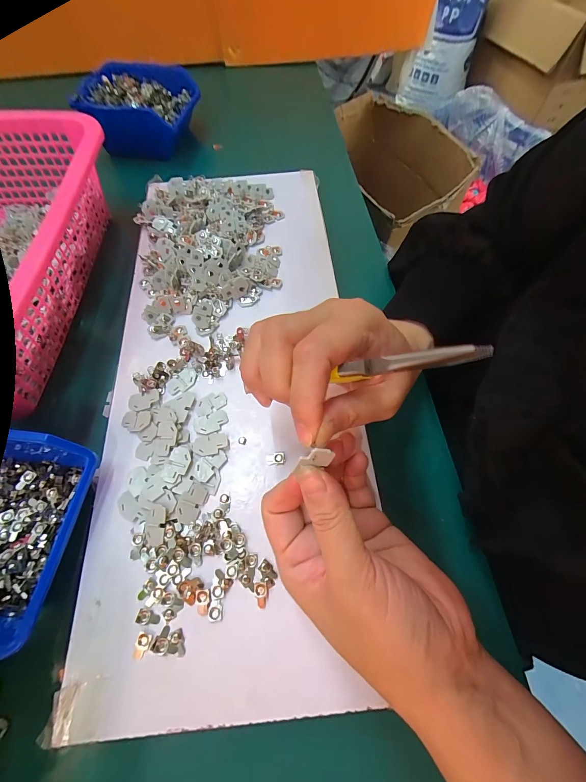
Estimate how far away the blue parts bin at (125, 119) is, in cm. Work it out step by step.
Endpoints: (68, 102), (198, 102)
Physical span ≈ 18.0 cm
Apparent span = 198 − 68 = 130 px
Focal length ≈ 300 px
Distance from the camera = focal length × physical span / apparent span = 300 × 18.0 / 130 = 41.5 cm
